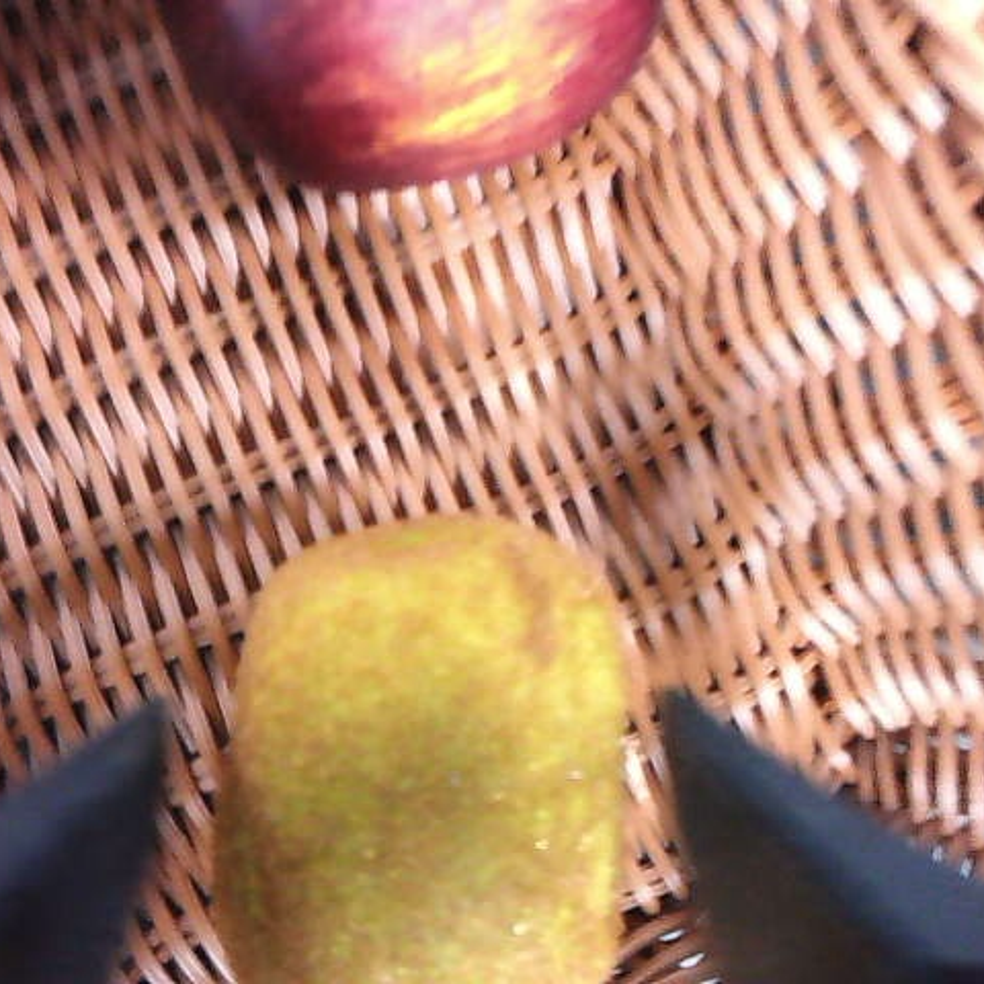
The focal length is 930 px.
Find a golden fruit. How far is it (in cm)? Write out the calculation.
Pixel: (423, 749)
Edges: (232, 748), (624, 748)
Span in the image = 624 - 232 = 392 px
Real span ≈ 4.5 cm
Depth = focal length × real span / span in the image = 930 × 4.5 / 392 = 10.7 cm
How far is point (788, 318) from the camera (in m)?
0.136
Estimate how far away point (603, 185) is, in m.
0.156
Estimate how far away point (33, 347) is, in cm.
14.9
